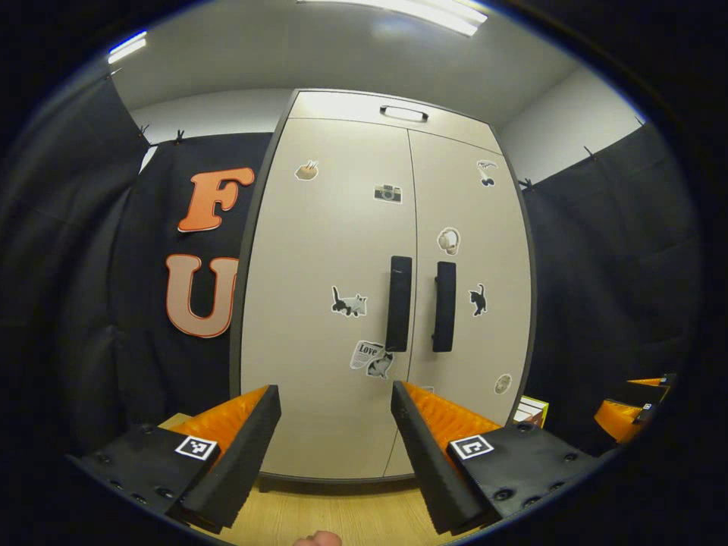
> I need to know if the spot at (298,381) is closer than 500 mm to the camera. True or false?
true
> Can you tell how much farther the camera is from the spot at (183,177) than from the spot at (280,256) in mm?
about 469 mm
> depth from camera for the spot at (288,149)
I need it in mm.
about 364 mm
